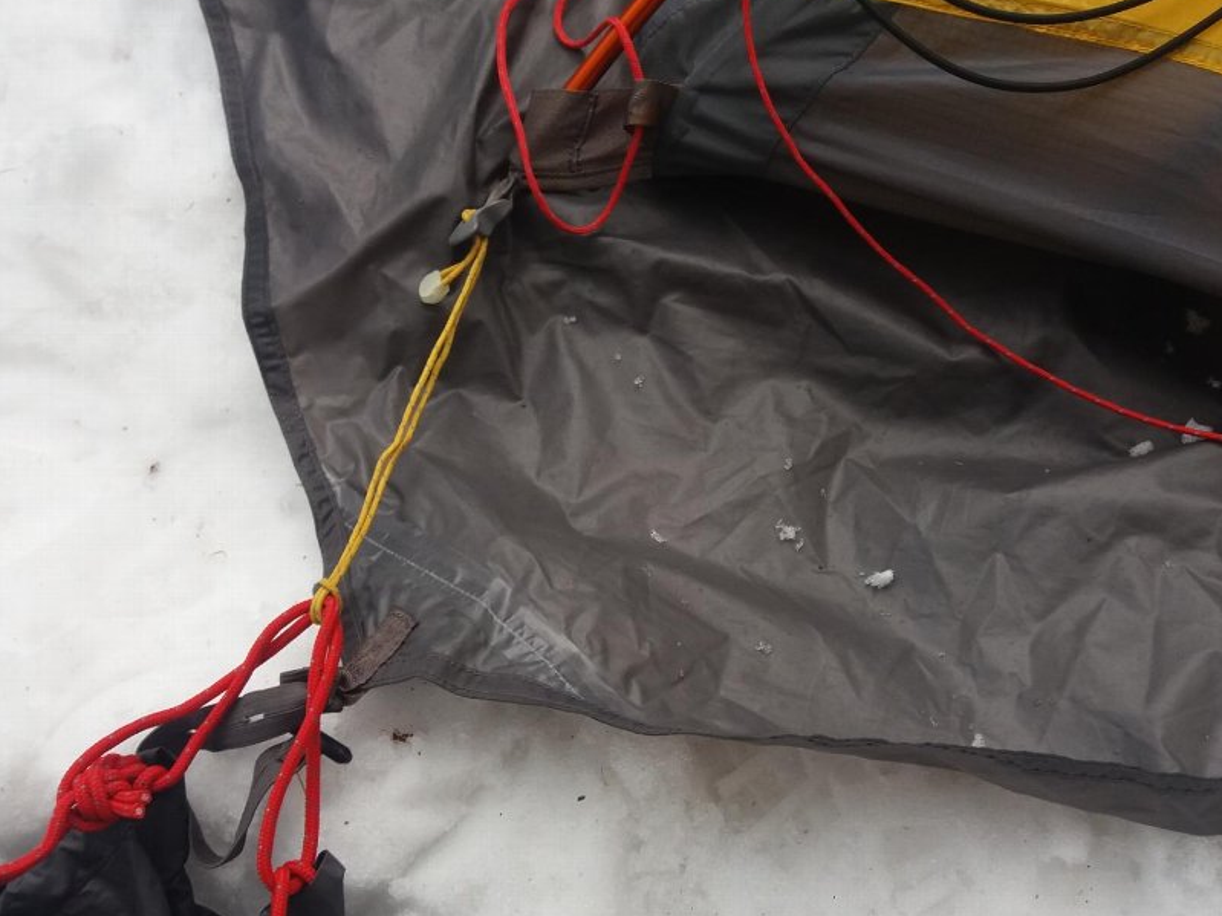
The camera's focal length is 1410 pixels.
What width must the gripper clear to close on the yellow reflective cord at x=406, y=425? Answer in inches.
0.2 inches
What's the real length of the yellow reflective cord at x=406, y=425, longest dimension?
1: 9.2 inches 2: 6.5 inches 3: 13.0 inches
2
